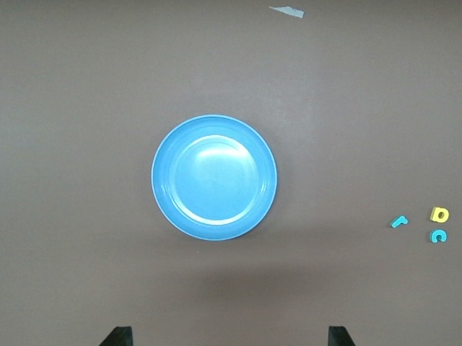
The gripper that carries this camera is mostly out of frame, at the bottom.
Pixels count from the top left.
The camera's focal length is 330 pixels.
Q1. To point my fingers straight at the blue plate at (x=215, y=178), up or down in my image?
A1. The answer is up.

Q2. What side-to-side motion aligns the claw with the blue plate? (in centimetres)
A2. About 5.1 cm left.

